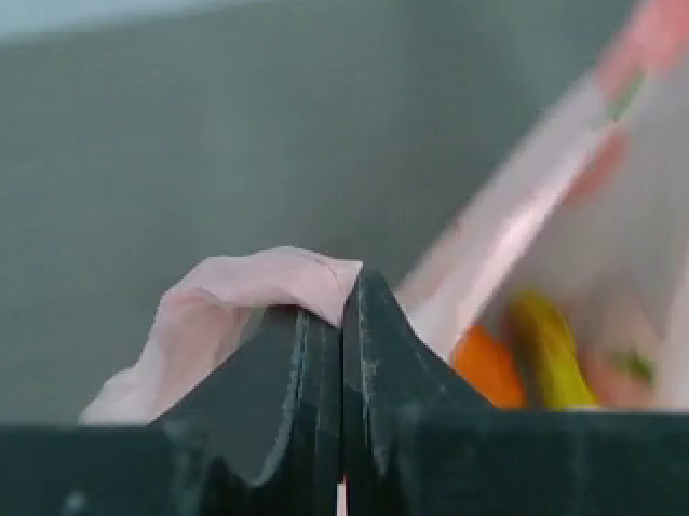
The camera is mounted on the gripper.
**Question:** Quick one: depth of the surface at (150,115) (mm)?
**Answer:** Somewhere near 479 mm.

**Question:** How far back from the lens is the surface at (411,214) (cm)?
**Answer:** The camera is 48.1 cm from the surface at (411,214).

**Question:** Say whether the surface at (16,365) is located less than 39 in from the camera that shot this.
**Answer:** Yes.

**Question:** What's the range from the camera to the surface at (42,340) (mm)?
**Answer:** It's about 457 mm away.

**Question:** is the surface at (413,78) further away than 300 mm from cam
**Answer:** Yes.

